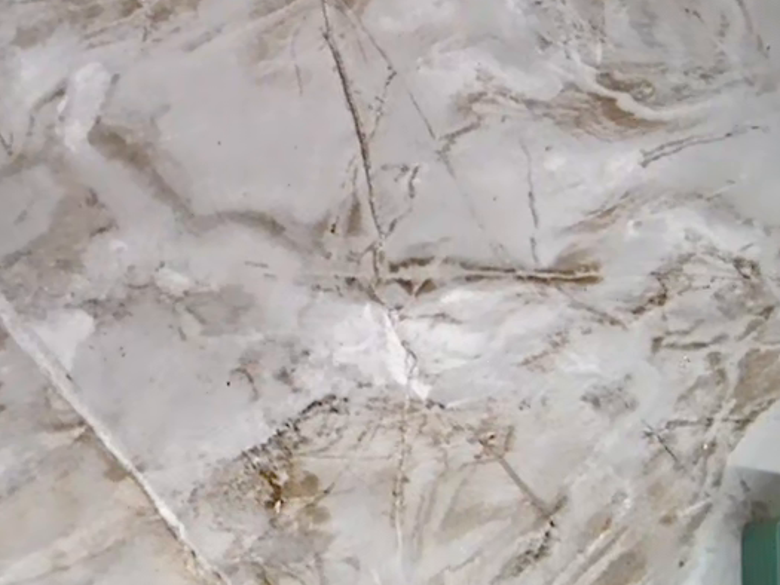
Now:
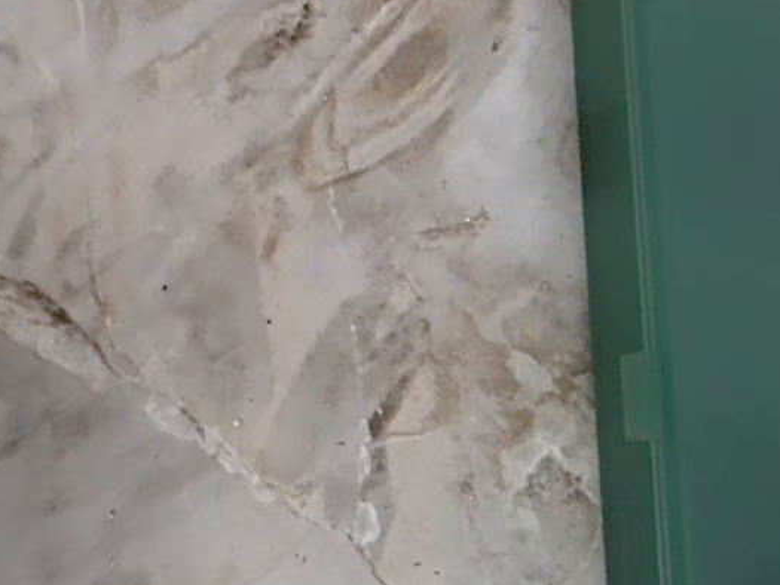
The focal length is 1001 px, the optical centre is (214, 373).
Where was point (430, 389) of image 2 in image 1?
out of view
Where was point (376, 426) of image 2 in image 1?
out of view
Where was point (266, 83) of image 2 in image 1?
out of view
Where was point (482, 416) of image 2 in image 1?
out of view
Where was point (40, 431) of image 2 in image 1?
out of view
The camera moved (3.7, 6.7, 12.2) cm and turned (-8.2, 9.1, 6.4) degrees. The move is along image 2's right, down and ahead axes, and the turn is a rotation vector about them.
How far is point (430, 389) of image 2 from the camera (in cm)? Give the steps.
In image 1: out of view, so can't triangulate
Depth by eye ≈ 22.2 cm
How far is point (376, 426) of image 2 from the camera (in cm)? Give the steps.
In image 1: out of view, so can't triangulate
Depth by eye ≈ 21.7 cm
